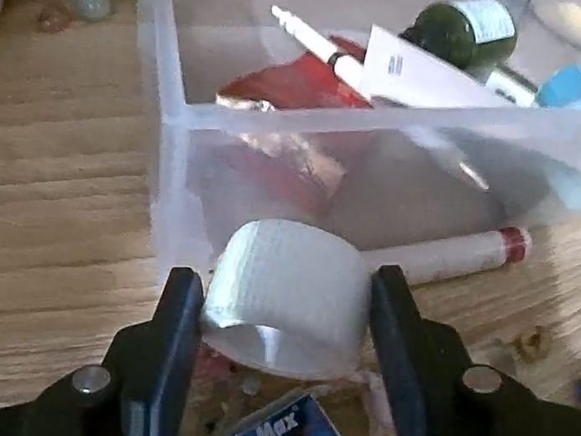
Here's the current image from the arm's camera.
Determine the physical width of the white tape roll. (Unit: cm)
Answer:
3.6
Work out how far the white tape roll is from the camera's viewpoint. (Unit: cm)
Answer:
10.3
